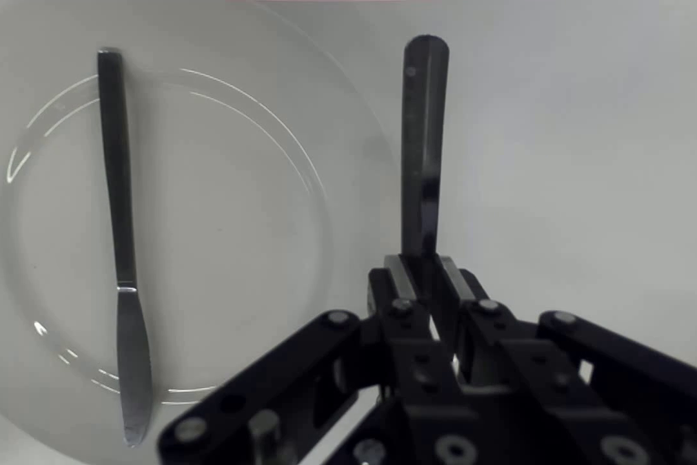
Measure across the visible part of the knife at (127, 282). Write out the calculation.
True size ≈ 20.6 cm
Edge pixels: (110, 50), (140, 442)
Apparent size = sqrt((140 - 110)^2 + (442 - 50)^2) = 393 px
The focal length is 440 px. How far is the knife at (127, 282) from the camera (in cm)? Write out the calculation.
Depth = focal length * true size / apparent size = 440 * 20.6 / 393 = 23.1 cm
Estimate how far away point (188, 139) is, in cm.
22.7
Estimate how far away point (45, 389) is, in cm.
25.1
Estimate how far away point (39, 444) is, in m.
0.27
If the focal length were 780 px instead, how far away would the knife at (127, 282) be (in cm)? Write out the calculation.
Depth = focal length * true size / apparent size = 780 * 20.6 / 393 = 40.9 cm
